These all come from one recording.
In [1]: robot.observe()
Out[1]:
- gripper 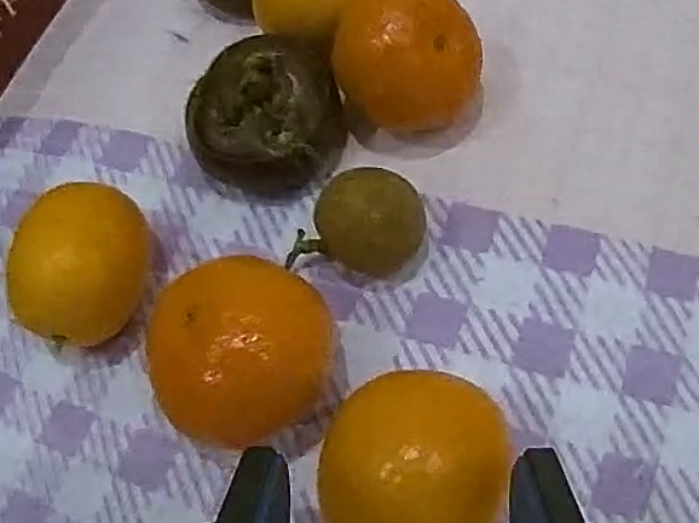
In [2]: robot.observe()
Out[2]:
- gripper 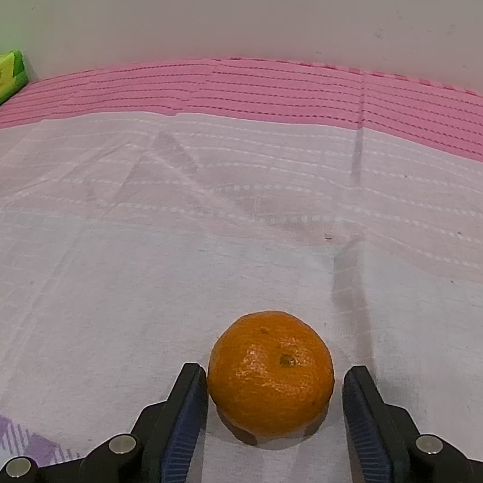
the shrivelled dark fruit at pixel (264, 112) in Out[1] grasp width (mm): 39
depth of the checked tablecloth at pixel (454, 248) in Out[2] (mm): 165
